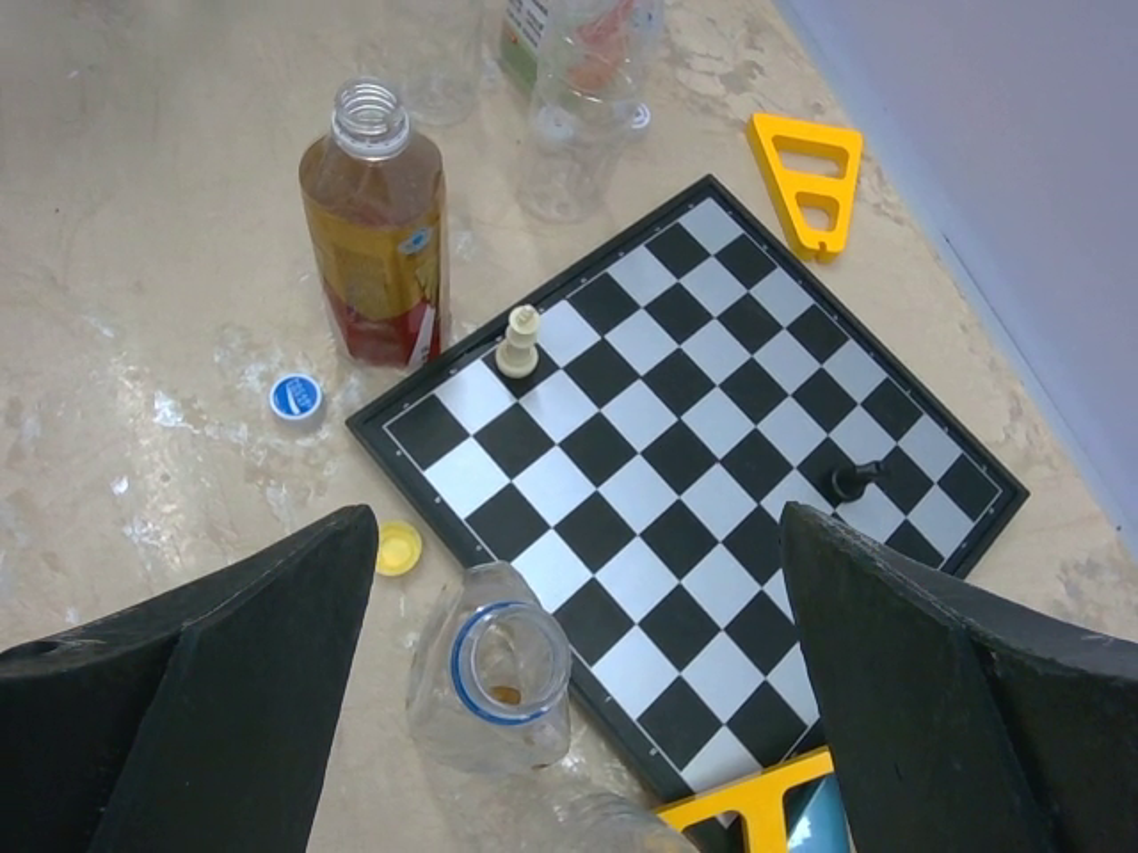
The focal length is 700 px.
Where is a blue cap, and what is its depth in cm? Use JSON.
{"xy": [294, 398], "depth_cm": 40.2}
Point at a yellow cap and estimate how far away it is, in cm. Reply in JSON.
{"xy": [400, 542], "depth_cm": 39.3}
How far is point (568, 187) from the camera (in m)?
0.461
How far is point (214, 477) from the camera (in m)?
0.392
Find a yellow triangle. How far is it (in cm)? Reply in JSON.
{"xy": [772, 134], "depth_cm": 54.6}
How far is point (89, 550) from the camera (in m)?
0.367
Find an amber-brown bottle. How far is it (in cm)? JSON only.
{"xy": [374, 187], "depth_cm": 29.5}
